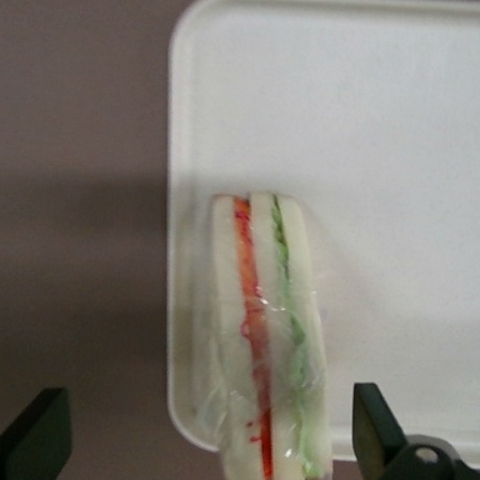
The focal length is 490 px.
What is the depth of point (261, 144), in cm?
26.6
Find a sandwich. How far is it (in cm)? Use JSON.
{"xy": [263, 334], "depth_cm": 20.4}
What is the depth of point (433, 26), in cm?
25.2
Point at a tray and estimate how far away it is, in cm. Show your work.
Location: (478, 171)
Opposite edges: (414, 432), (436, 1)
Span in the image = √((436 − 414)² + (432 − 1)²) = 432 px
Actual span ≈ 24.7 cm
Distance = focal length × actual span ÷ span in the image = 490 × 24.7 ÷ 432 = 28.0 cm
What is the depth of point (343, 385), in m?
0.292
